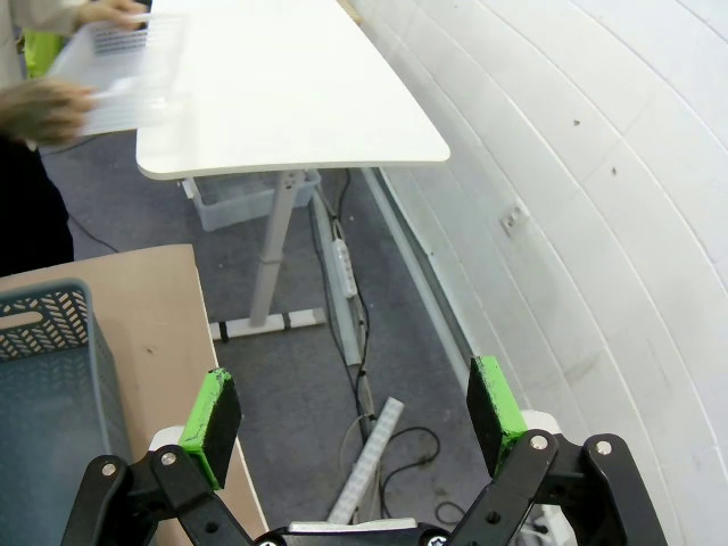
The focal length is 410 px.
When pixel (213, 195) and pixel (669, 520) are compared by camera distance, the farther is pixel (213, 195).
The distance between the lens and pixel (618, 449) is 8.3 cm.
Looking at pixel (439, 100) and pixel (236, 101), what sits nearer the lens is pixel (236, 101).
The distance from the camera to pixel (708, 365) comes out to 74.2 cm.
Pixel (511, 269) is at a depth of 136.4 cm.
